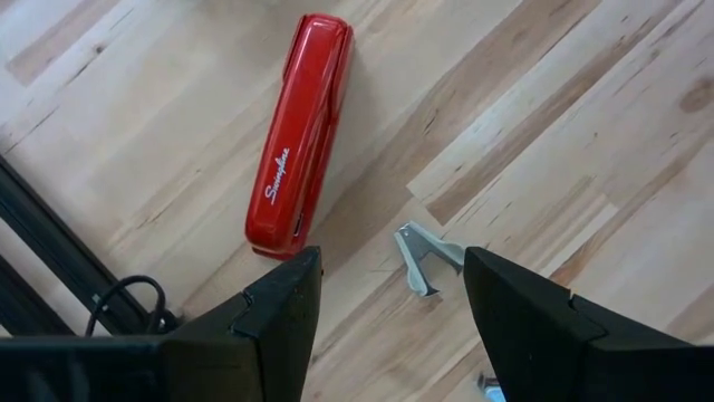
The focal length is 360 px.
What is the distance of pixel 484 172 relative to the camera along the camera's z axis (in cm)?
29.1

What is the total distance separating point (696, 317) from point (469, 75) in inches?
10.66

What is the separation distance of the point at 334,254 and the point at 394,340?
8.5 cm

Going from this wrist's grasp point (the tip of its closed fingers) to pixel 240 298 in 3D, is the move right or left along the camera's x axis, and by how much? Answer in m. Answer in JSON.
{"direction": "left", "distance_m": 0.034}

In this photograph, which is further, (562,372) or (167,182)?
(167,182)

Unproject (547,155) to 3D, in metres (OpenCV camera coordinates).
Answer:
(0.152, -0.039, 0.291)

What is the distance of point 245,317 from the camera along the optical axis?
0.209 ft

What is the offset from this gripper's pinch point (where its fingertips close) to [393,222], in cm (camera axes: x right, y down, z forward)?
(1.7, -0.4, 18.2)

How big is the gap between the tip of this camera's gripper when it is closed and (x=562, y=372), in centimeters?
5.5

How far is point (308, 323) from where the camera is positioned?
9.0 cm

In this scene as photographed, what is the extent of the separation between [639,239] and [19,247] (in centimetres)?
49.7

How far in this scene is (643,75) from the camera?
0.954 ft

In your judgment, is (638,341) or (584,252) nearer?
(638,341)

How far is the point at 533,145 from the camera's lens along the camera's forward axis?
291 millimetres

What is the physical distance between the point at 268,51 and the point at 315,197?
124 mm

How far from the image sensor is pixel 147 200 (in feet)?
0.95

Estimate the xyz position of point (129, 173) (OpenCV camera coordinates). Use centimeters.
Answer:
(-18.6, -2.5, 29.1)

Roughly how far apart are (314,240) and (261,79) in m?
0.14

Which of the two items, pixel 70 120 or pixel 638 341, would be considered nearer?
pixel 638 341

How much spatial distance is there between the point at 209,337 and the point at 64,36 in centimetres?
35.5

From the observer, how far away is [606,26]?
291 mm

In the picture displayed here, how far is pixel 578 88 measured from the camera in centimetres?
29.1

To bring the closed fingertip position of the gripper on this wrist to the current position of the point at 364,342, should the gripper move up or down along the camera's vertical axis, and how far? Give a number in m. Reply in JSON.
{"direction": "down", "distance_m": 0.092}

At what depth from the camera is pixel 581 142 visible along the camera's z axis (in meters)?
0.29

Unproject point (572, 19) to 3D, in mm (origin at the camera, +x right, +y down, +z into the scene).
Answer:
(174, -150, 291)
